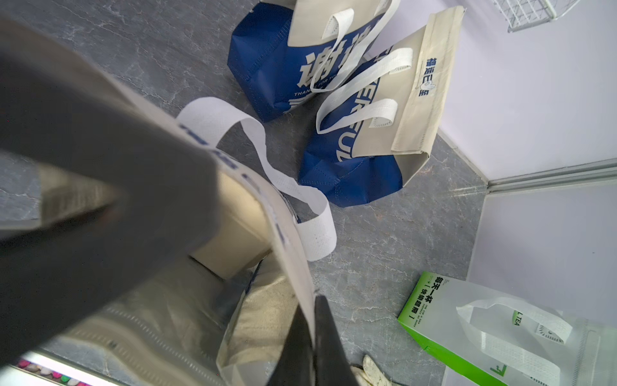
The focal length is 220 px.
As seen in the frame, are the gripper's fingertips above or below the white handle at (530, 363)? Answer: above
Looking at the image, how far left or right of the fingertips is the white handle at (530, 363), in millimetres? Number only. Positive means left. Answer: -292
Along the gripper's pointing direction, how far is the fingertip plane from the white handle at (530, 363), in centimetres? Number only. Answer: 10.0
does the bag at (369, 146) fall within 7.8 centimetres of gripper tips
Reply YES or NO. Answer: NO
